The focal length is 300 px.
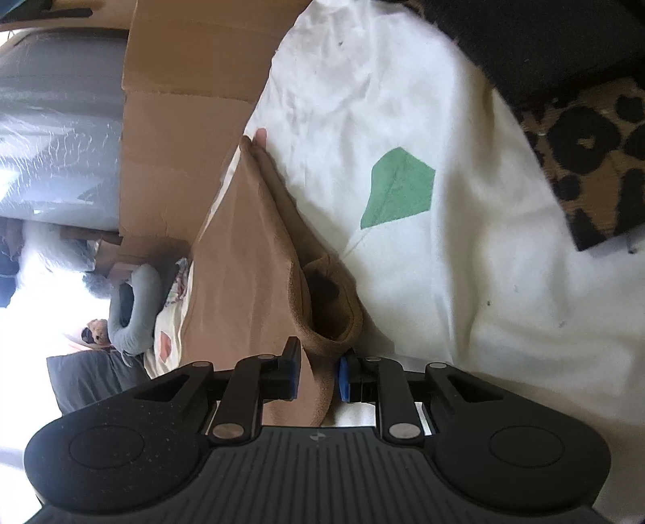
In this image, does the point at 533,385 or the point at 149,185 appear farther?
the point at 149,185

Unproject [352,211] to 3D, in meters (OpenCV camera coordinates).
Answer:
(0.018, -0.035, 0.164)

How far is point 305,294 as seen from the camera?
15.5 centimetres

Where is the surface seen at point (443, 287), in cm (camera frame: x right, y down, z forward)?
(4.4, 0.5, 10.1)

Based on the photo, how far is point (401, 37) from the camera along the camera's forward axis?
12.2 centimetres

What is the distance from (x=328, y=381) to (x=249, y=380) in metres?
0.06

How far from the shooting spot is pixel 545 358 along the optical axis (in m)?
0.07

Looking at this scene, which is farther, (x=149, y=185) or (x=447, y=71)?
(x=149, y=185)

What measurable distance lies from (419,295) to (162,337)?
0.69 m

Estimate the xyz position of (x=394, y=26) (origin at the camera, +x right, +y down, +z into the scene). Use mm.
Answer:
(42, -142, 125)

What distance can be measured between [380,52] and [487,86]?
0.280ft

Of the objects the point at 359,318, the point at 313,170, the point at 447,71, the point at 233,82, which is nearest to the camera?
the point at 447,71

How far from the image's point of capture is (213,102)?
0.36 meters

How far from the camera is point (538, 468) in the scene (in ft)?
0.12

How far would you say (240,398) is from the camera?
67 mm

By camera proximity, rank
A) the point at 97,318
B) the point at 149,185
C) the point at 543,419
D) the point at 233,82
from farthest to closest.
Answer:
the point at 97,318 > the point at 149,185 > the point at 233,82 > the point at 543,419

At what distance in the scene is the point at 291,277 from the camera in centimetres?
16.2

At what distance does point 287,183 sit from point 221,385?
0.20 m

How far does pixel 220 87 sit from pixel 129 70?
13.4 cm

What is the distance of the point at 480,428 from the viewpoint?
0.05 meters

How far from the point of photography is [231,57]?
0.29 m

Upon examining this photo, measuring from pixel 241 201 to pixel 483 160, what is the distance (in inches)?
10.09

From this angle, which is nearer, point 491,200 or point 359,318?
point 491,200
